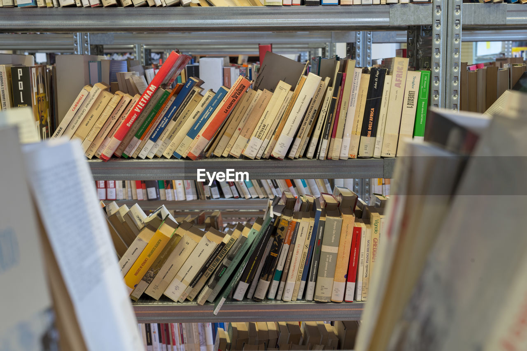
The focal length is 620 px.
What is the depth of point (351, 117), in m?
1.30
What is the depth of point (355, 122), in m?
1.30
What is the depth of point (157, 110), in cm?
129.9
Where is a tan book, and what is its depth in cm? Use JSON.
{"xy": [395, 105], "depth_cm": 129.8}
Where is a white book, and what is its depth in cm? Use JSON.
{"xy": [350, 114], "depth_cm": 129.6}
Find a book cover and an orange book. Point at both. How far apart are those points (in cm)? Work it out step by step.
Book cover: at (372, 112), depth ≈ 129.7 cm
Orange book: at (220, 116), depth ≈ 127.6 cm
Gap across the image ≈ 31.6 cm
Depth gap = 129.7 − 127.6 = 2.1 cm
Total distance = √(gap across the image² + depth gap²) = √(31.6² + 2.1²) = 31.7 cm
